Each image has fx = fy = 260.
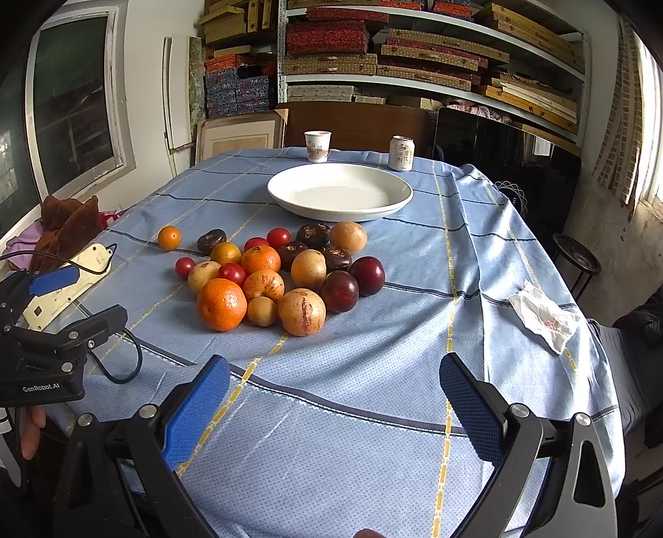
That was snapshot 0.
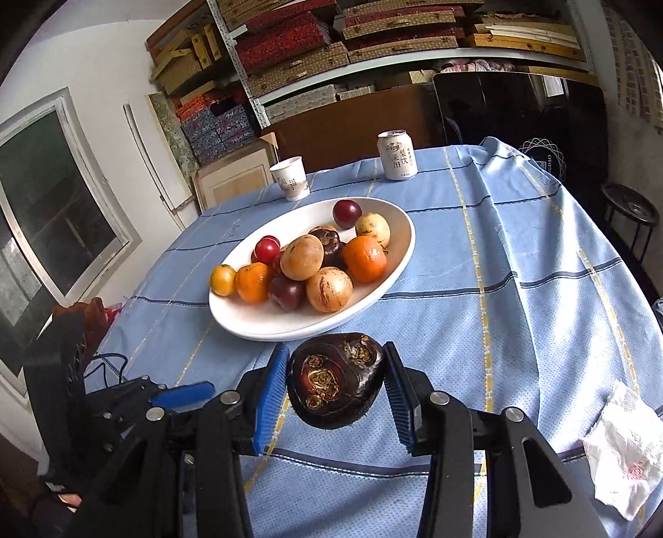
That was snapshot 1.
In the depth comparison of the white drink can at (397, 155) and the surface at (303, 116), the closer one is the white drink can at (397, 155).
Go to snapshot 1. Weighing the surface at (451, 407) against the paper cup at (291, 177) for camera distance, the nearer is the surface at (451, 407).
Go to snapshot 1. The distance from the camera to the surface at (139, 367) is 11.4 inches.
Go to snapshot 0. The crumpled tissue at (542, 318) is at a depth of 9.2 inches.
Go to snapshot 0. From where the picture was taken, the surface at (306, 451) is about 5.4 inches away.
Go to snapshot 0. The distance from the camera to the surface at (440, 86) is 42.9 inches.
